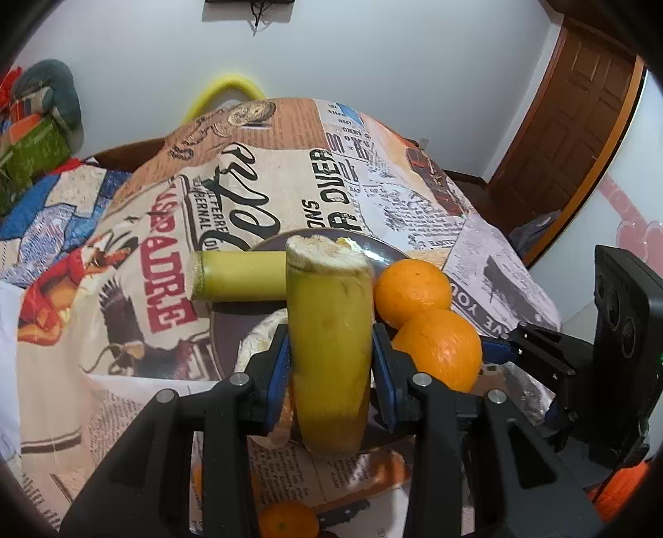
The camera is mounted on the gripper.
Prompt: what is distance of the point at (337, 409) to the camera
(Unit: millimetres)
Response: 95 millimeters.

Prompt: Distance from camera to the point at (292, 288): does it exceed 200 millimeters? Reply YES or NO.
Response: NO.

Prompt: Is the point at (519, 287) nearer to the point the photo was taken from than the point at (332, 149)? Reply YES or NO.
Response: YES.

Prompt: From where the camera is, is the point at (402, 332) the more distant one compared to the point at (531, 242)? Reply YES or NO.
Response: NO.

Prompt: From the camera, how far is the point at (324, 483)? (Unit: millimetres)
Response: 116 millimeters.

